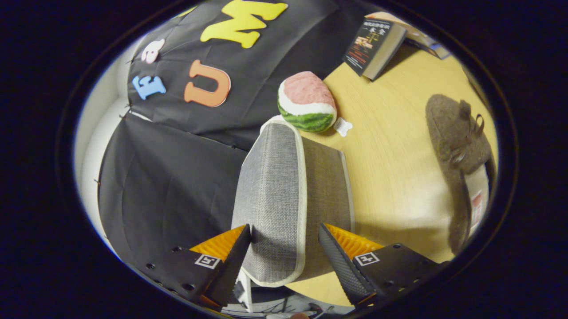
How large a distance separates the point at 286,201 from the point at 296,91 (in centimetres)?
31.0

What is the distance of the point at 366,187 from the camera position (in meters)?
0.227

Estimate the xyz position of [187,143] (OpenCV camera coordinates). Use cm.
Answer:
(-75.3, -15.8, 86.3)

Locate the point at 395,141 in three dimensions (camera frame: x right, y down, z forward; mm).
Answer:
(189, -42, 197)

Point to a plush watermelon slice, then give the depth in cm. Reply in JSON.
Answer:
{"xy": [307, 102], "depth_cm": 30.1}

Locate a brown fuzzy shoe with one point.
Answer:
(457, 146)

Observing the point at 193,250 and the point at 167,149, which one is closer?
the point at 193,250

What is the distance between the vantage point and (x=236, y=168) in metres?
0.999

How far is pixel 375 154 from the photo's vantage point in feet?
0.755

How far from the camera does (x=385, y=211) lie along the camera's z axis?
0.578 ft

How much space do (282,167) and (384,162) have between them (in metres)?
0.178

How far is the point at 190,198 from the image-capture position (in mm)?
762

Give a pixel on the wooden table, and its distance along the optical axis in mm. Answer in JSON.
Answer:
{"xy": [390, 155], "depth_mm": 201}

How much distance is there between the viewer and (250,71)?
0.541m

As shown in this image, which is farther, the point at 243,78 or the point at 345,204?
the point at 243,78

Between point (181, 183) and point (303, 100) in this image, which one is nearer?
point (303, 100)

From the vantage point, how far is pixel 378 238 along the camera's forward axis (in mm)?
165

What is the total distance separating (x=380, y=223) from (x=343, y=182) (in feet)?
0.388

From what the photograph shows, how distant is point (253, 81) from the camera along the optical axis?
60.0cm
